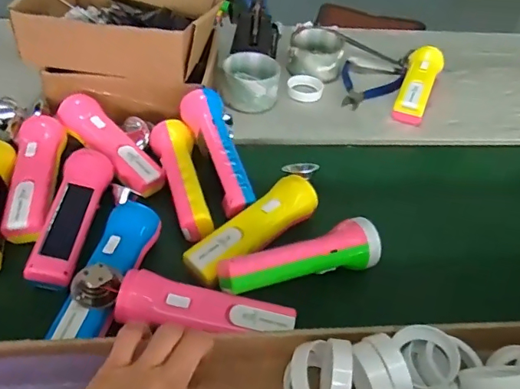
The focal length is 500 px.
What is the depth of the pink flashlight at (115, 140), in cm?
58.6
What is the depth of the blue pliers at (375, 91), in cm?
76.2
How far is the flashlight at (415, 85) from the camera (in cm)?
75.6
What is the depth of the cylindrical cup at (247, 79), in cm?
70.9
